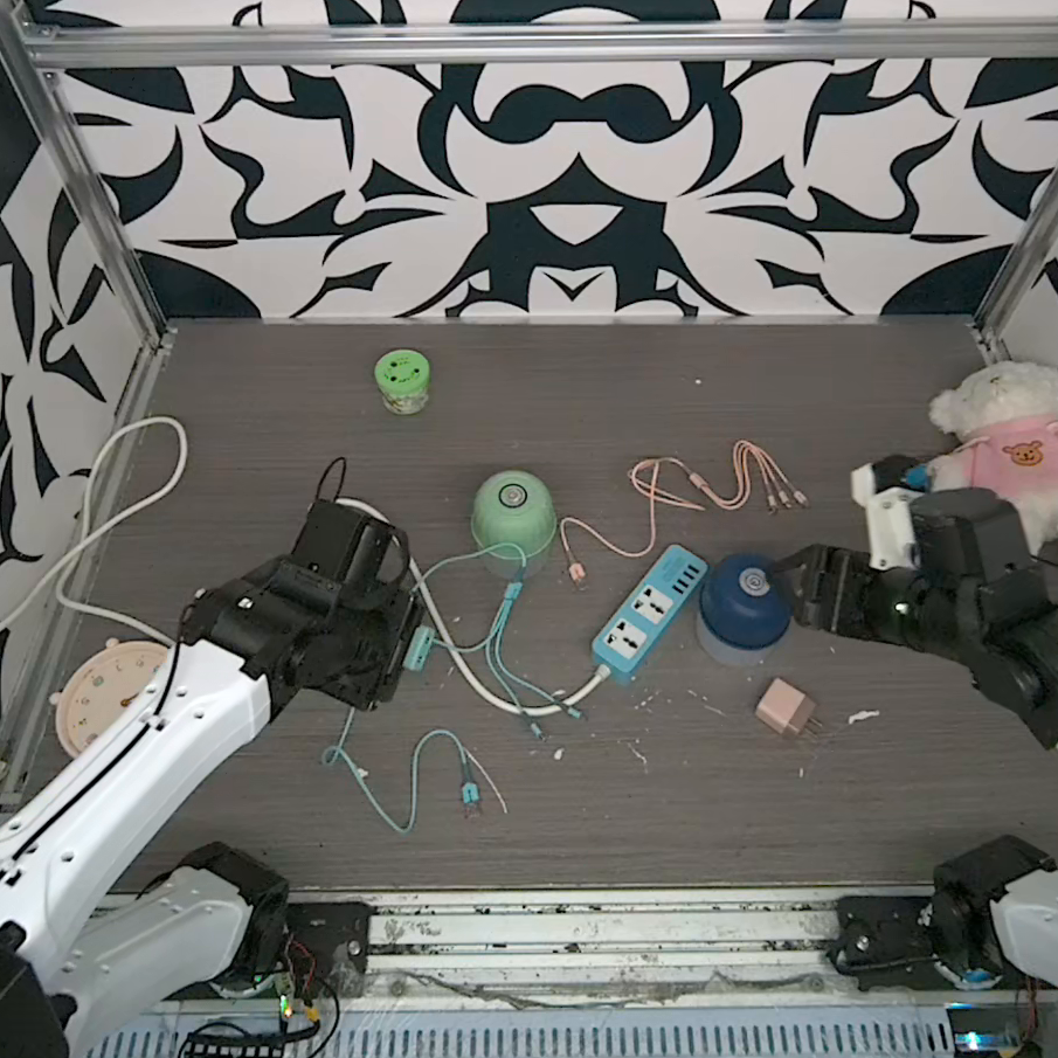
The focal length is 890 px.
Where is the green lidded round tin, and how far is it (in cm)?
(403, 378), 109.9 cm
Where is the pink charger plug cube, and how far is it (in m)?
(785, 707), 0.865 m
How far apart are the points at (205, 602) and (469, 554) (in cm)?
38.9
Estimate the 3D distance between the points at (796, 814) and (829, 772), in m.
0.054
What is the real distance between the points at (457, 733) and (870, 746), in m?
0.409
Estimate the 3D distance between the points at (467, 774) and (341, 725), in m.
0.134
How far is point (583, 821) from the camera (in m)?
0.825
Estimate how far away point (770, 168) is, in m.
1.089
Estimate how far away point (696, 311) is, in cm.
125.9
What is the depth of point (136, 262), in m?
1.171
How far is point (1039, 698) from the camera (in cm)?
52.3
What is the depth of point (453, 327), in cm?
125.4
